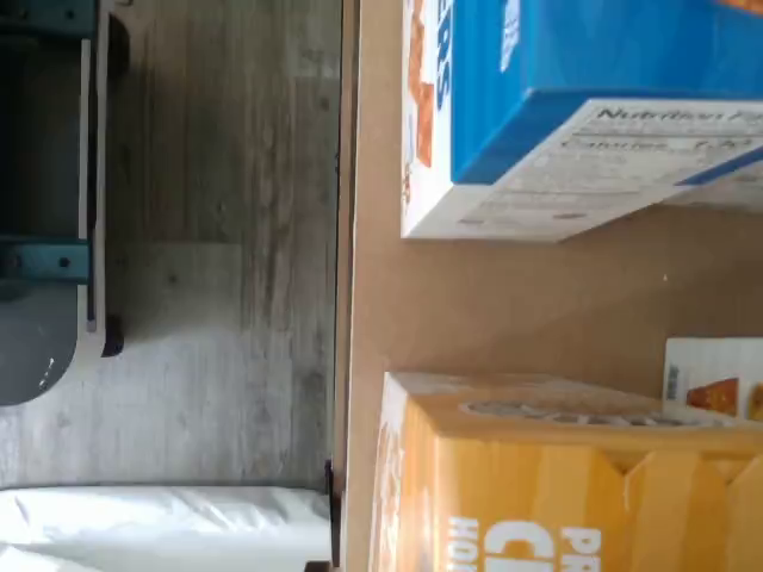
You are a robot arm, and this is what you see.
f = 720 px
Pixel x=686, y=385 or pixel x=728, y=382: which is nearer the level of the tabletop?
pixel x=686, y=385
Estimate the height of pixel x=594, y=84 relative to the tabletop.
about 21.0 cm
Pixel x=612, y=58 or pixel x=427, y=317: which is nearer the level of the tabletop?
pixel x=427, y=317
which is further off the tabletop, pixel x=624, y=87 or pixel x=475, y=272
pixel x=624, y=87
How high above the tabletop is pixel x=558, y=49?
about 21.0 cm
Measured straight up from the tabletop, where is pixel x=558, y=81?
about 20.9 cm
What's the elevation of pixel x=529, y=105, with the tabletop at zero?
about 20.0 cm
